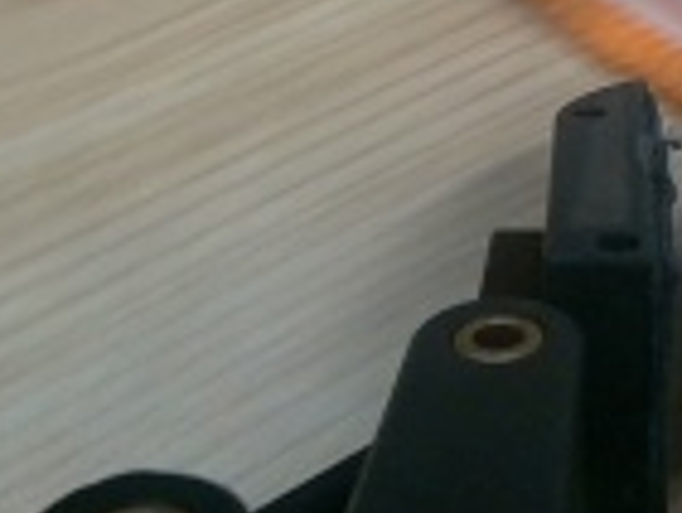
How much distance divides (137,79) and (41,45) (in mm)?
14

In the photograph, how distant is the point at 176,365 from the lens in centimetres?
11.8

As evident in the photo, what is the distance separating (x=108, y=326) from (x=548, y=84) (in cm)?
5.5

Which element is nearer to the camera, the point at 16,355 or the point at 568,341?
the point at 568,341

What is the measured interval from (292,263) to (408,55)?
2.9cm

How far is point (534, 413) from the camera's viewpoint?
64 mm

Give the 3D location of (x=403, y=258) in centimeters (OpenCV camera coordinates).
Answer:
(0.7, 0.0, 11.7)

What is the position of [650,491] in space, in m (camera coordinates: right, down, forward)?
(0.023, 0.018, 0.078)

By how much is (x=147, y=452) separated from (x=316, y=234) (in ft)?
0.091

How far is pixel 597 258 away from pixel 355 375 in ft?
0.147

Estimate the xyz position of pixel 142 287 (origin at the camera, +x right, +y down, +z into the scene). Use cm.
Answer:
(-2.1, 0.3, 12.3)

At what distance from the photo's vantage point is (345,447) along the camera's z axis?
0.362 feet

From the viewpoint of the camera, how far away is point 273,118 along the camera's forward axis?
0.127 metres

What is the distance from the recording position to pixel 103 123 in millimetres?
132

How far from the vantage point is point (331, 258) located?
4.68 inches

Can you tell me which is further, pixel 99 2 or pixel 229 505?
pixel 99 2

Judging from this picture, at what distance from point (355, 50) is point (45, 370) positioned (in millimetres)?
48

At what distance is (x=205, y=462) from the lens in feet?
0.372

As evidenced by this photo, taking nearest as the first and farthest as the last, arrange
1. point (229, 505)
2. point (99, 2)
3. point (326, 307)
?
point (229, 505)
point (326, 307)
point (99, 2)

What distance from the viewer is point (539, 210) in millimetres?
115

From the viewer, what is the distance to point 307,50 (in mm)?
130

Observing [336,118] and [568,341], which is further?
[336,118]

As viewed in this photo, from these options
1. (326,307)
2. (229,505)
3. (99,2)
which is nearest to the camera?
(229,505)
